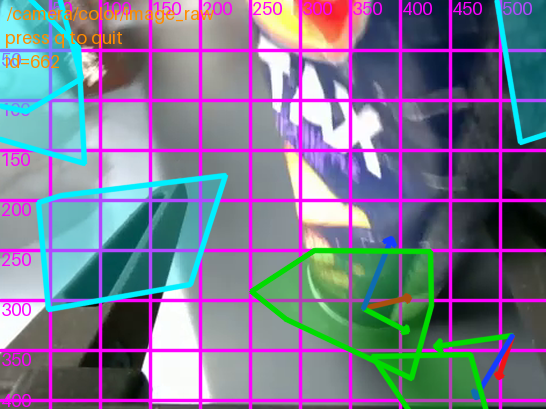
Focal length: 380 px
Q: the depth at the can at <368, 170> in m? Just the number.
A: 0.08
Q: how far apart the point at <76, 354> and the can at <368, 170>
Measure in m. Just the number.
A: 0.07
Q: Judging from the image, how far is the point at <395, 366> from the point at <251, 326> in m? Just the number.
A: 0.07
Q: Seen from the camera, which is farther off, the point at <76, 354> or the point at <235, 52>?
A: point at <235, 52>
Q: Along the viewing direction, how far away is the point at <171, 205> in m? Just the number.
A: 0.11
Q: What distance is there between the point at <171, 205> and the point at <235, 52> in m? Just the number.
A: 0.24
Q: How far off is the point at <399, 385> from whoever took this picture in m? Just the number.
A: 0.17
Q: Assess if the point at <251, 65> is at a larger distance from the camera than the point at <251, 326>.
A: yes
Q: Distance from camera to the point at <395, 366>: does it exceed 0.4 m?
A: no
